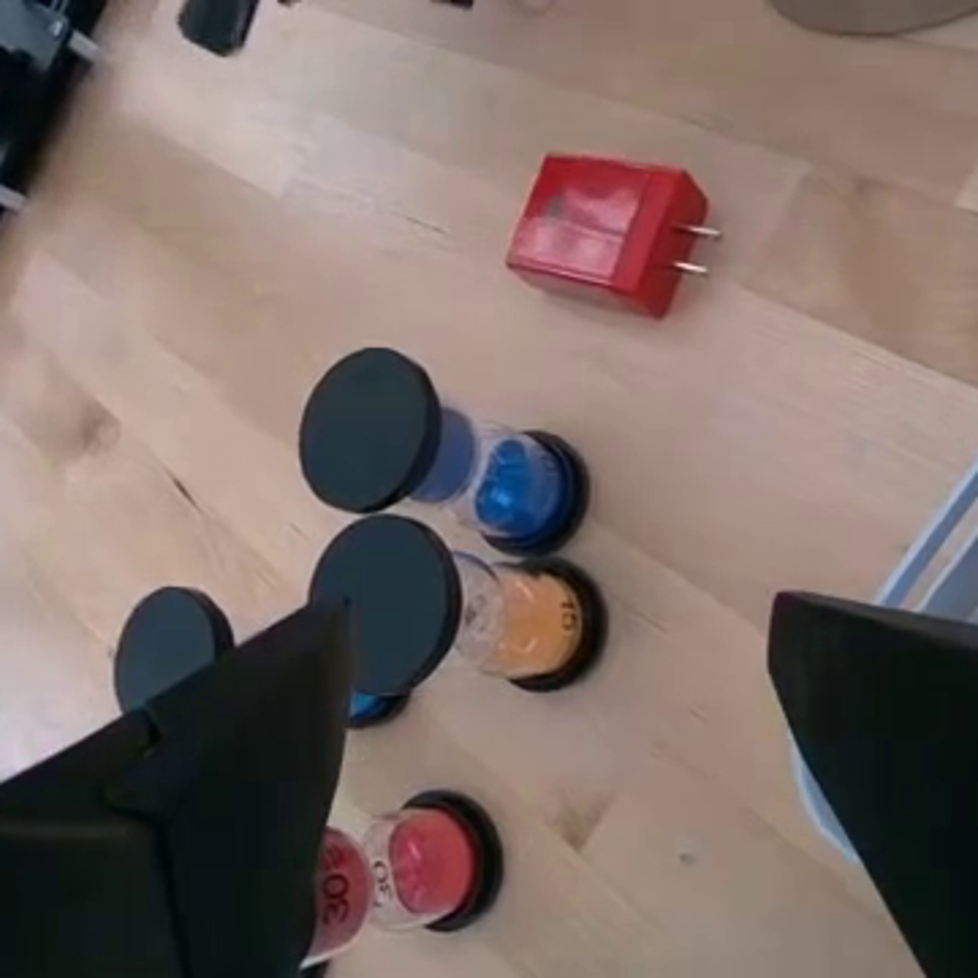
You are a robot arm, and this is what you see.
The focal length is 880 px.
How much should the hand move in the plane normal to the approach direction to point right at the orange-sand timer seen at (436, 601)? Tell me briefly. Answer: It's 2.5 cm to the left and 4.7 cm down.
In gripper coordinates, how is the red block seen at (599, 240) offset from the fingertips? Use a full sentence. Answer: In the end effector's own frame, reaching the red block seen at (599, 240) takes a move of 2.5 cm to the right, 2.9 cm up and 21.2 cm forward.
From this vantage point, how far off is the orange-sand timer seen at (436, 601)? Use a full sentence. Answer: The camera sees the orange-sand timer seen at (436, 601) at a depth of 21.8 cm.
